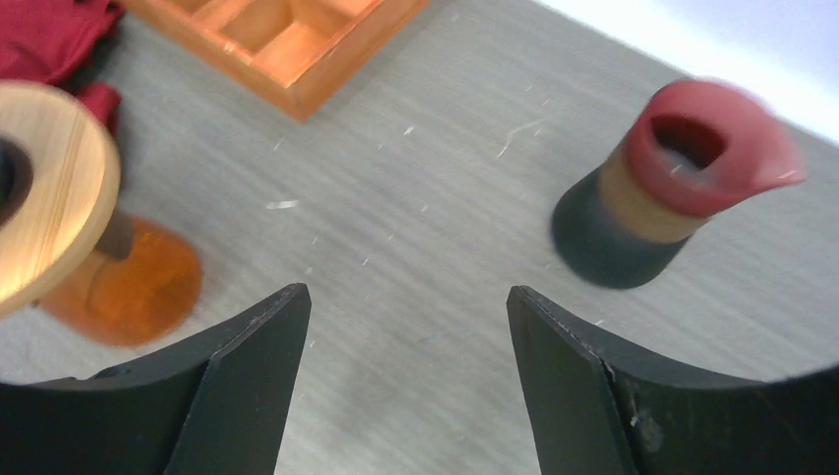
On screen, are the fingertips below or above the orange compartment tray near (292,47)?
In the shot, the fingertips are below the orange compartment tray near (292,47).
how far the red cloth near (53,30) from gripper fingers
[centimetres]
41.5 centimetres in a straight line.
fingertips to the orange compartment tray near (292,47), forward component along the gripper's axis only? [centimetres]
Something like 31.5 centimetres.
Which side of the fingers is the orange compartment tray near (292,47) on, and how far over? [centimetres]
11.0 centimetres to the left or so.
